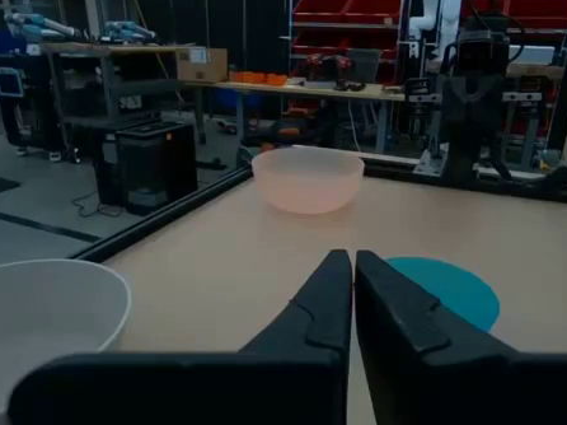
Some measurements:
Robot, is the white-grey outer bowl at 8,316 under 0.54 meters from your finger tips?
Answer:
Yes.
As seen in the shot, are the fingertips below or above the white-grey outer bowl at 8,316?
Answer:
Above.
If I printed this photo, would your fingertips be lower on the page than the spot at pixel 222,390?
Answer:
No.
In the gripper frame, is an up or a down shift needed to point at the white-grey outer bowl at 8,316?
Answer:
Down.
